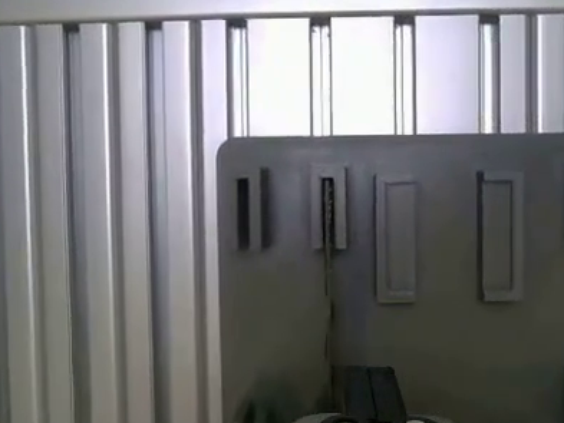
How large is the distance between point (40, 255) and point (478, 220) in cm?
20.8

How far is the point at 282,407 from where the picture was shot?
0.263 meters

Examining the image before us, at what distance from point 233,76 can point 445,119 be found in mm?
103

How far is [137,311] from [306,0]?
169 millimetres

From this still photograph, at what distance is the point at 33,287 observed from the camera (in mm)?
282

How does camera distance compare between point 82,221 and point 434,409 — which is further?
point 82,221

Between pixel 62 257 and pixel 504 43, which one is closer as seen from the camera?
pixel 504 43

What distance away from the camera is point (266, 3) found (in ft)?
0.877

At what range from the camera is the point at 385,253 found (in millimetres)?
250

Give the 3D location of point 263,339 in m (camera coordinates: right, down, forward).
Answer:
(-0.008, 0.059, 0.264)

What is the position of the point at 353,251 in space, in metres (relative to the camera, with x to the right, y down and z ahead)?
(0.033, 0.018, 0.258)

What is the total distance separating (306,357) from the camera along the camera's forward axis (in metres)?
0.262

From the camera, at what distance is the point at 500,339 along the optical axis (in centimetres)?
25.3

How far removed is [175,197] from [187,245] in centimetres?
2.4

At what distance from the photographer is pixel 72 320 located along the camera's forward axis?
28.2 centimetres

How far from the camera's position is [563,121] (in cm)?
25.5

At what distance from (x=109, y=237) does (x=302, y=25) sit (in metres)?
0.137

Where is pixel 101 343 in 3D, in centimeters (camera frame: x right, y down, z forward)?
(-8.7, 6.4, 28.0)

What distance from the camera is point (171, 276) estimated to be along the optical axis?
275 millimetres

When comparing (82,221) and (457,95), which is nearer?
(457,95)

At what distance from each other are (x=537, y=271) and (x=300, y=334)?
113 millimetres
